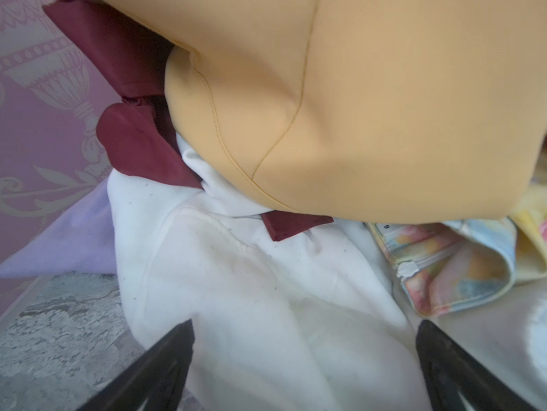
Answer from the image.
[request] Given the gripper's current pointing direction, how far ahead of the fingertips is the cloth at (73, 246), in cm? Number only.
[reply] 7.7
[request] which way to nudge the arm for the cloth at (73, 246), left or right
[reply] left
